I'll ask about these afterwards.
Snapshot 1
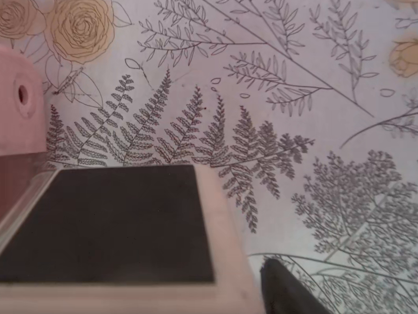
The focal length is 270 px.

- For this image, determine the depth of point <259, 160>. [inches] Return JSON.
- {"estimate_in": 6.0}
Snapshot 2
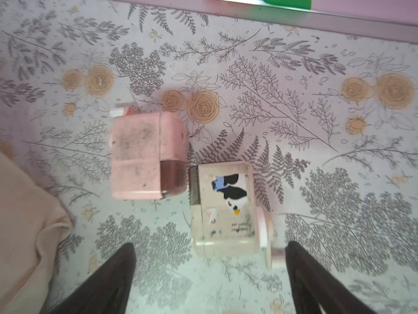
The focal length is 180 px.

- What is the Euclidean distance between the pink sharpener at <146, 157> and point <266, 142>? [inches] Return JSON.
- {"estimate_in": 5.3}
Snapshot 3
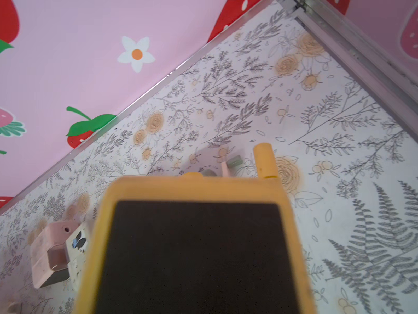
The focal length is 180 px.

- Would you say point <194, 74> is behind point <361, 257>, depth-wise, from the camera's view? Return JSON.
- {"estimate": true}
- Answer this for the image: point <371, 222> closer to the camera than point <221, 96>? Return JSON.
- {"estimate": true}
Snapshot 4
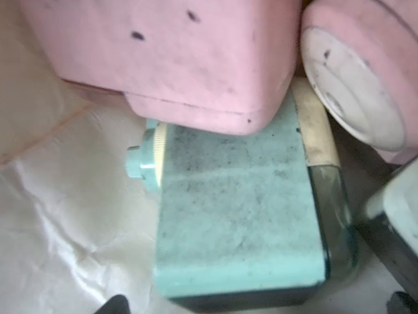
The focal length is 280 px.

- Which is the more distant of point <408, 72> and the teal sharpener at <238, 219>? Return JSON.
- {"estimate": "teal sharpener at <238, 219>"}
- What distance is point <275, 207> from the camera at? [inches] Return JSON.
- {"estimate_in": 3.3}
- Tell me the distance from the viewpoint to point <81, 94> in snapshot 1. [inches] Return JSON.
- {"estimate_in": 5.3}
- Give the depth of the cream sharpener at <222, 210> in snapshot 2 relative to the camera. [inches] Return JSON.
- {"estimate_in": 6.3}
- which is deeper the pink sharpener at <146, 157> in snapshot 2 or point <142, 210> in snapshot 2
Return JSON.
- {"estimate": "point <142, 210> in snapshot 2"}
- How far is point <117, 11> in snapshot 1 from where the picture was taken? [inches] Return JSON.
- {"estimate_in": 5.3}
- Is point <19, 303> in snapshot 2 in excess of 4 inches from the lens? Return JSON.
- {"estimate": true}
